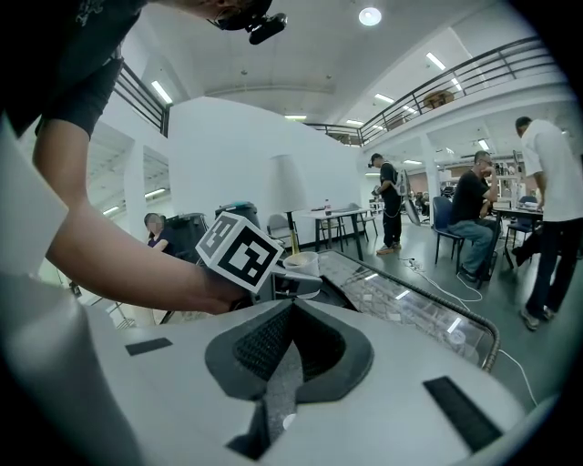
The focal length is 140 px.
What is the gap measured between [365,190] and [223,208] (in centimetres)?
746.3

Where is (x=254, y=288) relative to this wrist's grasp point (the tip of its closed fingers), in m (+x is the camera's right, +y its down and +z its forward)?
(-0.036, 0.011, 0.039)

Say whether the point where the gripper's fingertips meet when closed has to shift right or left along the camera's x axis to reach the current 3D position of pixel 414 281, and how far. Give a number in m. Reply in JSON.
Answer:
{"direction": "right", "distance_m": 1.293}

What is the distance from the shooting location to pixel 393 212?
6.143ft

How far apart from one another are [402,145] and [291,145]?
349.6 cm

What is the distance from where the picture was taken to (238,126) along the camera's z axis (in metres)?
2.173

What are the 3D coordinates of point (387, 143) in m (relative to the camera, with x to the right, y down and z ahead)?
(2.897, -2.716, 3.306)

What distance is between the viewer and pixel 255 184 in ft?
7.999

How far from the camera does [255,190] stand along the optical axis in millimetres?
2453

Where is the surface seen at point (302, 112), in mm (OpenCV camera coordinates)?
(503, -6039, 5674)

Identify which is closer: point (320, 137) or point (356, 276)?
point (356, 276)

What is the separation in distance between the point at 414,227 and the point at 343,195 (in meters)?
2.415

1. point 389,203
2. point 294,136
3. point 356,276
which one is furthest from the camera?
point 294,136

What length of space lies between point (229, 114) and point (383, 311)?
342.2 centimetres

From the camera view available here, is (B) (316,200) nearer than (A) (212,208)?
No

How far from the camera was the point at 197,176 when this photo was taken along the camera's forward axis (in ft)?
7.079

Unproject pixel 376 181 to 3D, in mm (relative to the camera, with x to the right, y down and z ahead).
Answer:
(4909, -2955, 7115)

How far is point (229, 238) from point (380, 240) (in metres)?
3.118

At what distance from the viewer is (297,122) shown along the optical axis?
7.925 ft

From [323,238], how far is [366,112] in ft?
24.490

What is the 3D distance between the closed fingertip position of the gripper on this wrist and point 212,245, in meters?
0.095

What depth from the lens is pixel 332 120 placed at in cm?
572.3

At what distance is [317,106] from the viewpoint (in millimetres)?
5317

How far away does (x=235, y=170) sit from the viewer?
90.93 inches

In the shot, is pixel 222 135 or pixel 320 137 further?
pixel 320 137

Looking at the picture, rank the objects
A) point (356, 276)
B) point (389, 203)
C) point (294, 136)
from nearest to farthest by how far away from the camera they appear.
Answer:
point (356, 276), point (389, 203), point (294, 136)

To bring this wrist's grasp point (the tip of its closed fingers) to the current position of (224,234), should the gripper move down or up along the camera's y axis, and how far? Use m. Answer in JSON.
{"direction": "up", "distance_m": 0.050}
